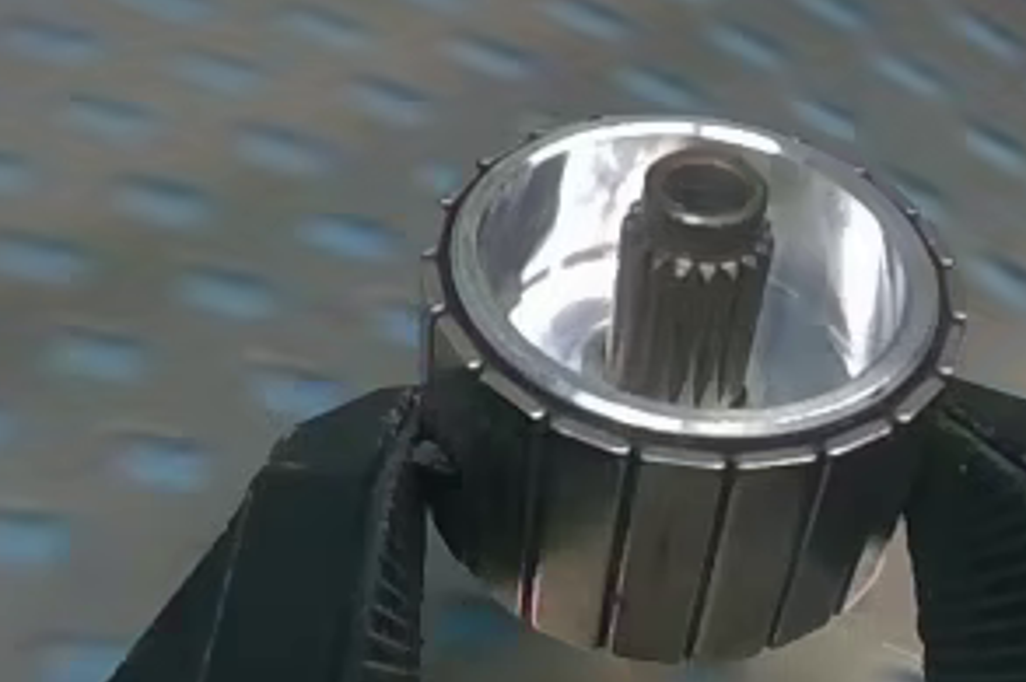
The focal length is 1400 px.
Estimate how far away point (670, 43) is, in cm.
19.7
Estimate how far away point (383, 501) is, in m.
0.080
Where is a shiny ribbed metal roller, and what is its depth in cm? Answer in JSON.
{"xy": [695, 323], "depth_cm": 8.8}
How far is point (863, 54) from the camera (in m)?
0.200
